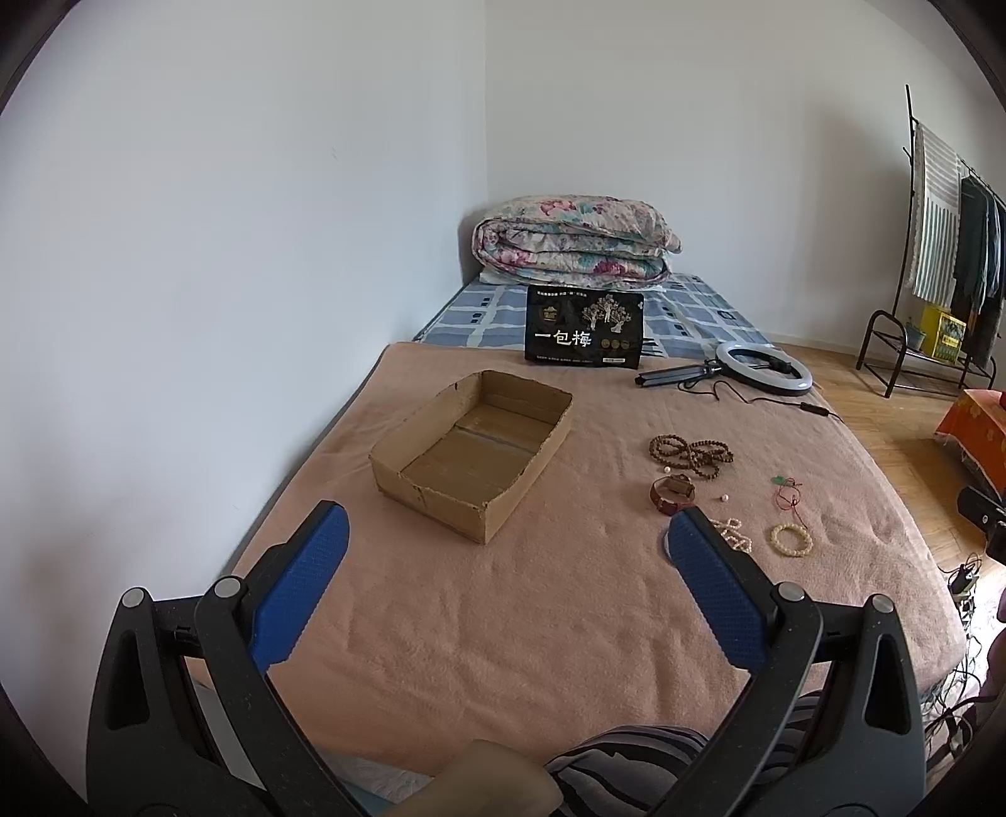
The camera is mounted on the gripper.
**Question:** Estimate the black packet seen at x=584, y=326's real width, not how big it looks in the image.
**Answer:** 16 centimeters

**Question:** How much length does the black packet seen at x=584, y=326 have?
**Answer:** 24 centimeters

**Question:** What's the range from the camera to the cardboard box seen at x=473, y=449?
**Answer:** 54 centimeters

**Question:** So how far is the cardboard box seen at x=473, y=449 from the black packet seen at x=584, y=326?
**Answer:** 36 centimeters

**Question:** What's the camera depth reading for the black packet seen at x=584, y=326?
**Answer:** 74 centimeters

